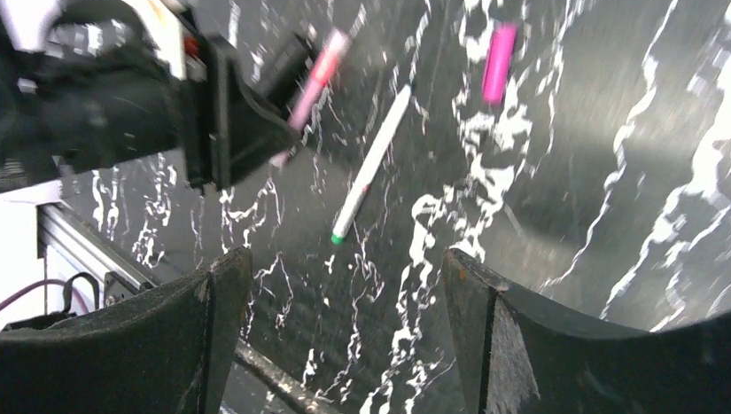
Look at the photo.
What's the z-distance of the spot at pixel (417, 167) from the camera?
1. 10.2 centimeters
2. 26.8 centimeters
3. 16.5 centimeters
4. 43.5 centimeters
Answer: 2.
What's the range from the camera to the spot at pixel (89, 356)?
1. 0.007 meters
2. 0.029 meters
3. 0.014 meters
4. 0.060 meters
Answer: 4.
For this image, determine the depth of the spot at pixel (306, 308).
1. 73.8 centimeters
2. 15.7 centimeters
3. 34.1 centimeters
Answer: 3.
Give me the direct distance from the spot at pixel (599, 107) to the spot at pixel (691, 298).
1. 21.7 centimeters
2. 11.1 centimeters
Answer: 2.
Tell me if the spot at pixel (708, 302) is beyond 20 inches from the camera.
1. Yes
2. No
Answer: 2.
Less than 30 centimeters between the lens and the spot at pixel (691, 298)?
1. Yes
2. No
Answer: 1.
